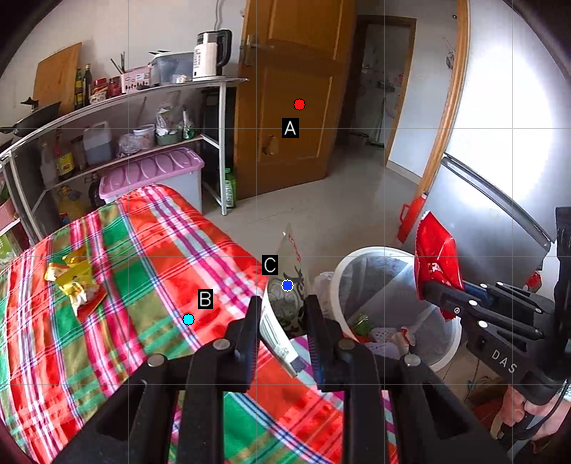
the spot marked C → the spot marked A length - 132.6 cm
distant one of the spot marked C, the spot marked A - the spot marked A
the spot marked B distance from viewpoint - 18.8 cm
